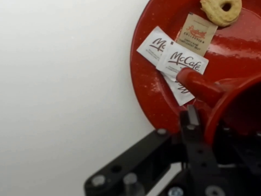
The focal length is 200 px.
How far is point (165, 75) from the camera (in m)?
0.27
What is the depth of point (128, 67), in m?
0.27
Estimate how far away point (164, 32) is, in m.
0.26
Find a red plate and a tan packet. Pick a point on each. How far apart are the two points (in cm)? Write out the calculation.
Red plate: pixel (146, 92), depth: about 26.1 cm
Tan packet: pixel (196, 35), depth: about 26.6 cm
Difference in the image plane: about 10.1 cm
Depth difference = 26.6 - 26.1 = 0.5 cm
Straight-line distance = sqrt(difference in the image plane^2 + depth difference^2) = sqrt(10.1^2 + 0.5^2) = 10.1 cm
